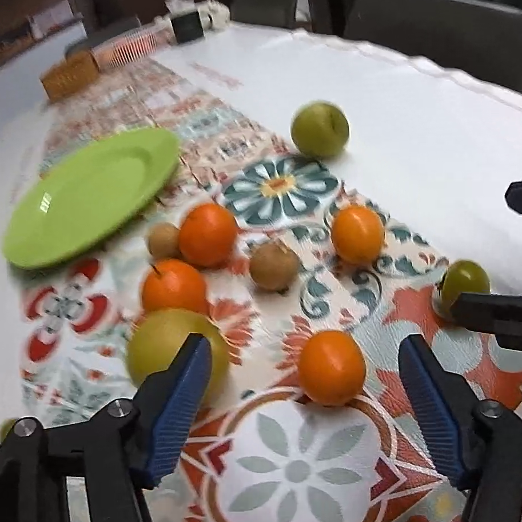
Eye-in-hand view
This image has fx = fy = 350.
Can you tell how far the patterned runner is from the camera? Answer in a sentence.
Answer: By my estimate, the patterned runner is 0.132 meters from the camera.
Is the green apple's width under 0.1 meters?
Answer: yes
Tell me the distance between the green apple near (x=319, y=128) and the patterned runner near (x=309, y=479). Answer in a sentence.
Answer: Measured point to point, the green apple and the patterned runner are 0.241 meters apart.
